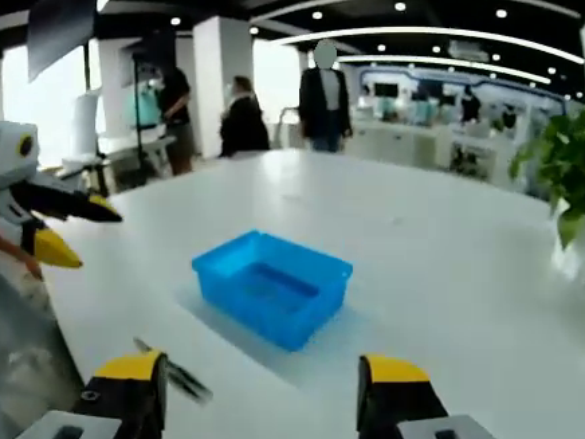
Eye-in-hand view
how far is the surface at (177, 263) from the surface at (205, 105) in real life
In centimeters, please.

Somewhere around 382 centimeters.

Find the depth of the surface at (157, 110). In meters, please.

Its depth is about 1.70 meters.

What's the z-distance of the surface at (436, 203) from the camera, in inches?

Somewhere near 27 inches.

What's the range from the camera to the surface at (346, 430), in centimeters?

19 centimeters from the camera.

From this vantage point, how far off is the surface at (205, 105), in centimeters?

Estimated at 369 centimeters.

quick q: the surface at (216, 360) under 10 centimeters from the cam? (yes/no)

No.

